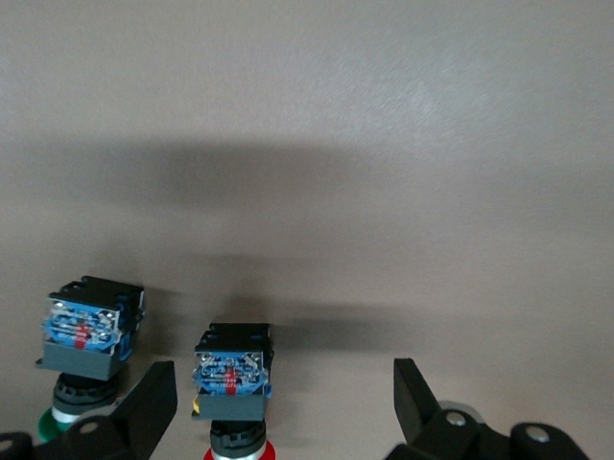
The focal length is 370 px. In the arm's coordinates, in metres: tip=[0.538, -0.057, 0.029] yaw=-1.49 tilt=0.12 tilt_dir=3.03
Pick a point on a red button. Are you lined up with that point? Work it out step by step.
Red button: at (232, 372)
Where the gripper would land: (289, 327)
Error right in the image ≈ -0.026 m
Error up in the image ≈ -0.010 m
Image right, in the arm's axes = (cos(yaw), sin(yaw)) = (cos(-1.49), sin(-1.49)) = (0.081, -0.997)
Image up, in the arm's axes = (-sin(yaw), cos(yaw)) = (0.997, 0.081)
Move = error right × image right + error up × image up = -0.026 × (0.081, -0.997) + (-0.010) × (0.997, 0.081) = (-0.012, 0.025) m
Goal = tip + move = (0.538, -0.057) + (-0.012, 0.025) = (0.526, -0.032) m
Distance to move = √((-0.012)² + 0.025²) = 0.028 m
Lined up (within 0.02 m)? 0.028 ≥ 0.02, so no
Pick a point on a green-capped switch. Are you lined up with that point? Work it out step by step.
Green-capped switch: at (85, 336)
Where the gripper would land: (289, 327)
Error right in the image ≈ -0.094 m
Error up in the image ≈ 0.009 m (measured in the arm's xy plane; from this camera angle, the point appears below the landing spot)
Image right, in the arm's axes = (cos(yaw), sin(yaw)) = (cos(-1.49), sin(-1.49)) = (0.081, -0.997)
Image up, in the arm's axes = (-sin(yaw), cos(yaw)) = (0.997, 0.081)
Move = error right × image right + error up × image up = -0.094 × (0.081, -0.997) + 0.009 × (0.997, 0.081) = (0.001, 0.094) m
Goal = tip + move = (0.538, -0.057) + (0.001, 0.094) = (0.539, 0.037) m
Distance to move = √(0.001² + 0.094²) = 0.094 m
Lined up (within 0.02 m)? 0.094 ≥ 0.02, so no
